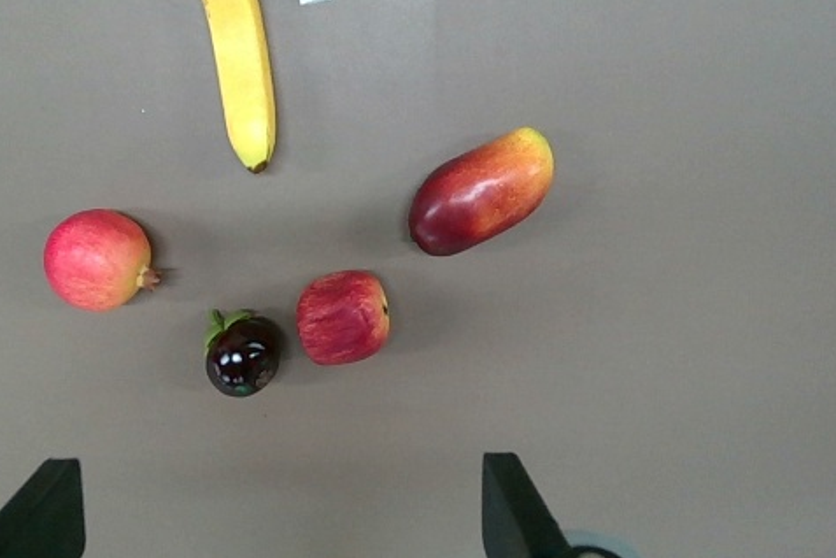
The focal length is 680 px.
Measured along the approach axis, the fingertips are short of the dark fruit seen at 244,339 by 14.0 inches.
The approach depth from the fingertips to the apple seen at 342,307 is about 13.2 inches.
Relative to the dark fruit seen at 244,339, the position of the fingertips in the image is lower.
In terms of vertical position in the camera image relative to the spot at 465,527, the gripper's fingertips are further up.
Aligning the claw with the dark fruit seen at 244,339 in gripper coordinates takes 2.2 inches left and 2.6 inches down.
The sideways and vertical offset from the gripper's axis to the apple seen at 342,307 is 0.8 inches right and 1.4 inches down.
